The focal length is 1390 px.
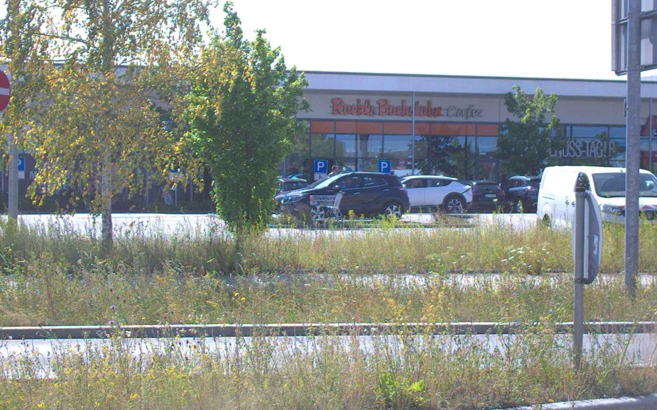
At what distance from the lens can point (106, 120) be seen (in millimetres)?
20359

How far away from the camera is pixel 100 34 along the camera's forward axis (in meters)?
20.4

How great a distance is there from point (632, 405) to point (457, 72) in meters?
59.1

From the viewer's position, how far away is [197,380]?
758 centimetres

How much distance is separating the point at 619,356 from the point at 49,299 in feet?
23.5

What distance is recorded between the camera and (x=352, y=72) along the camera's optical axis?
65.2 metres

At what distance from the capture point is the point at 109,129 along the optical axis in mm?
20363

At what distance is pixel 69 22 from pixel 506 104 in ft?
169

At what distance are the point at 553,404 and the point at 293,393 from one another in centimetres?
158

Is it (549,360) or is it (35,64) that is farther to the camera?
(35,64)

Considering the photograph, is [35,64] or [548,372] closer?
[548,372]

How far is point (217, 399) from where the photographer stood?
7620 millimetres

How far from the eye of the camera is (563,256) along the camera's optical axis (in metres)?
20.0

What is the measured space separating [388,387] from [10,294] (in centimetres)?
677

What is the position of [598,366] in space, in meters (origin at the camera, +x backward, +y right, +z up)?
(-8.81, 1.71, -1.02)

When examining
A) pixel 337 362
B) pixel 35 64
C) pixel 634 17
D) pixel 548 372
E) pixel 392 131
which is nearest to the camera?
pixel 337 362

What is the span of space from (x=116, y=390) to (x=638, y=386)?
3.38m

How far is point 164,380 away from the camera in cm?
775

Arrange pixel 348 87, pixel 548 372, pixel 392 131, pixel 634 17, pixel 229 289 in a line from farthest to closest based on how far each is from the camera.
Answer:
pixel 392 131
pixel 348 87
pixel 634 17
pixel 229 289
pixel 548 372

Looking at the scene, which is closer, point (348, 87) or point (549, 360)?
point (549, 360)

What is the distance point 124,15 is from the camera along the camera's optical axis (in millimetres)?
20369

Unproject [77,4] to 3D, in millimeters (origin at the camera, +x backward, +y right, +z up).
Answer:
(-20827, -3746, 2973)

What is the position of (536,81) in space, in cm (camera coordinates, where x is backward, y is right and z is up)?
(-6794, 1012, 597)
